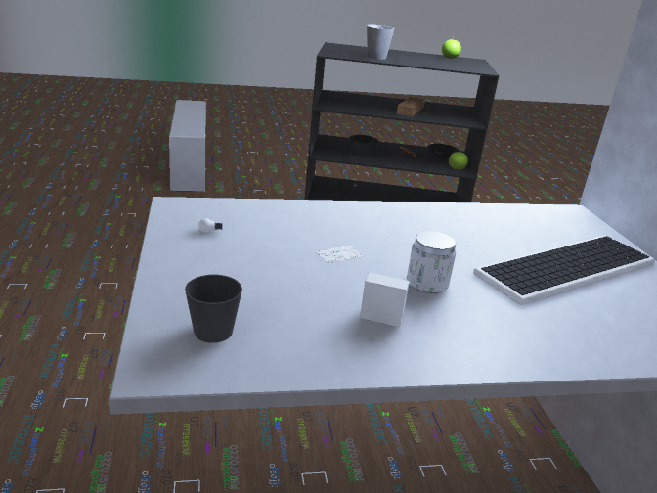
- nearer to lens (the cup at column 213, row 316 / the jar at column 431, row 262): The cup.
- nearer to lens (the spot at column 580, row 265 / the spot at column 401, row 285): The spot at column 401, row 285.
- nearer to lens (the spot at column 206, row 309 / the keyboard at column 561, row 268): The spot at column 206, row 309.
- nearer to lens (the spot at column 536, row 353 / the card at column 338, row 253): The spot at column 536, row 353.
